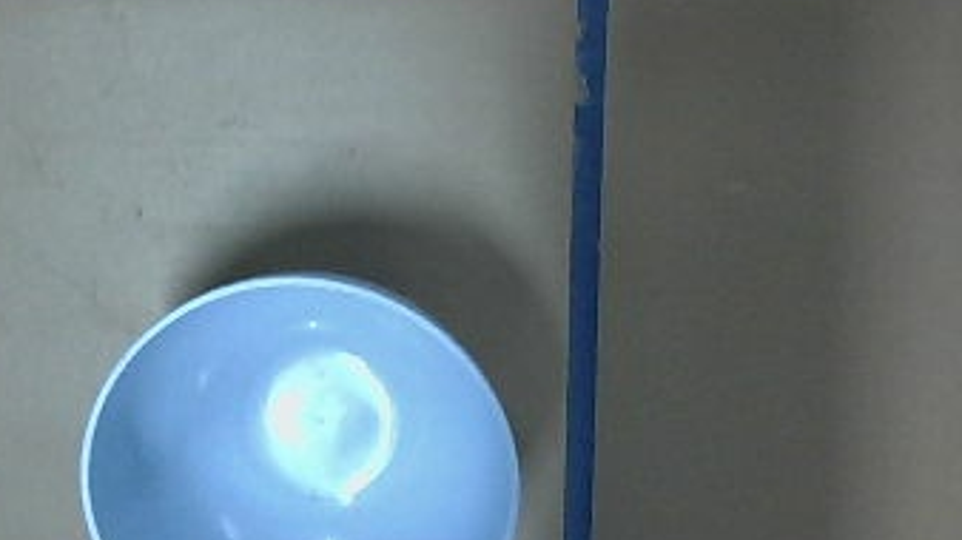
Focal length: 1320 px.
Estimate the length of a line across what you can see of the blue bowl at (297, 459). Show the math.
True size: about 13.1 cm
Opposite edges: (81, 480), (516, 480)
Apparent size = 516 - 81 = 435 px
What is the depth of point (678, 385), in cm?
44.0
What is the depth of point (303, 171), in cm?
43.2
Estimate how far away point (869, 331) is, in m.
0.433
